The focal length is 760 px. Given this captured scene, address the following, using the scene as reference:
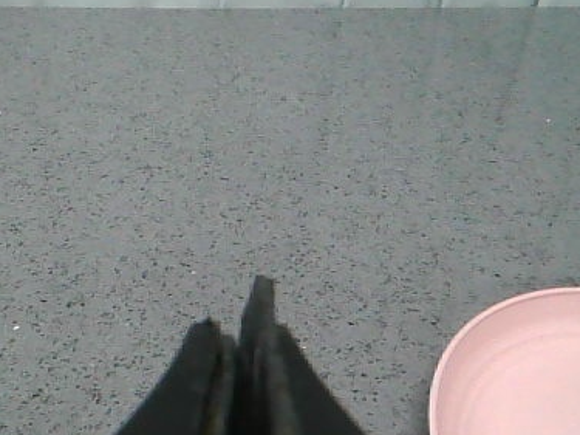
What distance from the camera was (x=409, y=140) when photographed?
0.550 meters

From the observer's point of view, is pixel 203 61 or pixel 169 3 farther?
pixel 169 3

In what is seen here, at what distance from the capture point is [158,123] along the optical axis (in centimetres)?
54.4

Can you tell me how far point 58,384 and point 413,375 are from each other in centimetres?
17.4

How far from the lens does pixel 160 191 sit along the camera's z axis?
48.3 centimetres

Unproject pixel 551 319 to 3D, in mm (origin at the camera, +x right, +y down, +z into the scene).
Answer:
(132, 52, 396)

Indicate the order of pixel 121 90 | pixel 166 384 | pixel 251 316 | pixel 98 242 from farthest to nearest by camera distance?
pixel 121 90 → pixel 98 242 → pixel 251 316 → pixel 166 384

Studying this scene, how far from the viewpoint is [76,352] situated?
1.235ft

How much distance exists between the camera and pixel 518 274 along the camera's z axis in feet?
1.466

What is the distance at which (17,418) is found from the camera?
0.345 metres

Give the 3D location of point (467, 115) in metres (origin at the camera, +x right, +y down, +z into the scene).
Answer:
(0.134, -0.077, 0.583)

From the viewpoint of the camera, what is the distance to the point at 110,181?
0.486m

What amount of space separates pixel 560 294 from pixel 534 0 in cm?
44.6

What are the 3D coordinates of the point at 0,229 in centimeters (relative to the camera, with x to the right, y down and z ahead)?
(-17.2, 0.7, 44.3)

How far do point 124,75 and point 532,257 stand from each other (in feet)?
1.096

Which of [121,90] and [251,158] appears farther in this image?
[121,90]

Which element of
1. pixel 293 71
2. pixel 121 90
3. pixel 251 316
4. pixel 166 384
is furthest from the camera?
pixel 293 71

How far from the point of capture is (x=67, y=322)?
39.1cm

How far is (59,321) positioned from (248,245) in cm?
11.8

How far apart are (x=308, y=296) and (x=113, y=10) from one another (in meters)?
0.390

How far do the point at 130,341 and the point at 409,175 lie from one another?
0.747 feet

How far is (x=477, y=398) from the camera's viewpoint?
0.366m

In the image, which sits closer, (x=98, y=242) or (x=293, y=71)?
(x=98, y=242)
